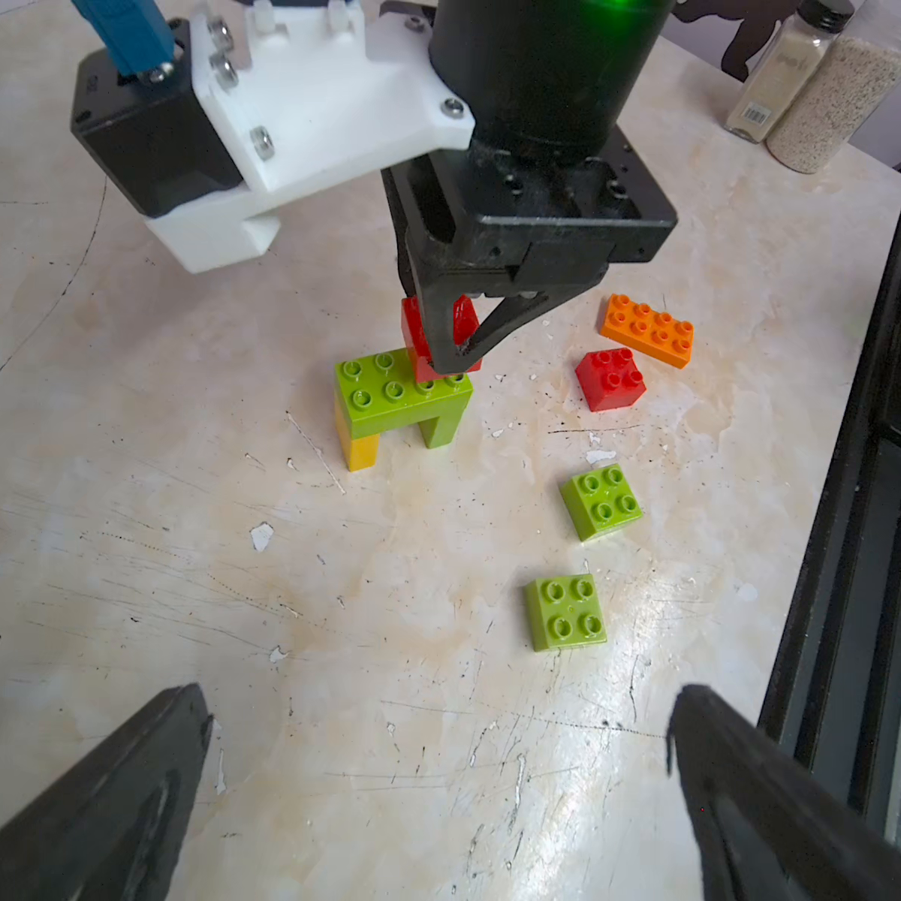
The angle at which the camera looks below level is 62 degrees.
